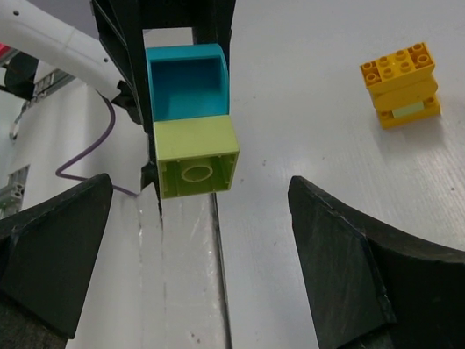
Exchanging the yellow lego at (400, 82) with the light green brick at (197, 149), does the yellow lego at (400, 82) travel toward the image's left or right side?
=> left
If a robot used the yellow lego at (400, 82)'s position as its estimate of where the light green brick at (197, 149) is, which way would that estimate be off in the image, right or left?
=> right
Which wording, closer to or farther from, turns 'the yellow lego at (400, 82) is ___ the lens than the light green brick at (197, 149)' into an incorrect statement?
=> closer to
